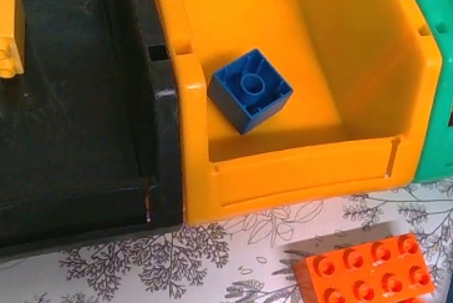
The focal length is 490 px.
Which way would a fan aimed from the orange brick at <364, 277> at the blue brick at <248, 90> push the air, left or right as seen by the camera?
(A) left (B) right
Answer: A
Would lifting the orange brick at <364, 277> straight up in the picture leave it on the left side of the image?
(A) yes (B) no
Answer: B
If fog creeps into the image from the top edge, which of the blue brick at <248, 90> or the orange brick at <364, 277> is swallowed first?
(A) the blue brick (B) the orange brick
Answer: A
